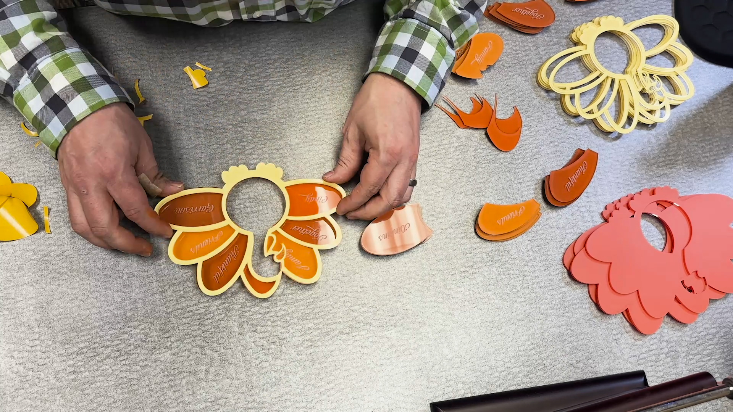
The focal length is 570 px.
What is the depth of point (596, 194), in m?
0.70
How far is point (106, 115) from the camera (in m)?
0.55
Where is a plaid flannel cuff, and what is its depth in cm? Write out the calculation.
Location: (65, 93)
Edge pixels: (23, 115), (108, 71)
Span in the image = √((108 − 23)² + (115 − 71)²) = 96 px
True span ≈ 9.2 cm
Distance = focal length × true span / span in the image = 570 × 9.2 / 96 = 54.6 cm
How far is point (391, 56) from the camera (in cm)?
60.6
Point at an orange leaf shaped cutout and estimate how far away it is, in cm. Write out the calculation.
Location: (396, 231)
Edge pixels: (361, 245), (423, 221)
Span in the image = √((423 − 361)² + (245 − 221)²) = 66 px
True span ≈ 7.4 cm
Distance = focal length × true span / span in the image = 570 × 7.4 / 66 = 63.9 cm
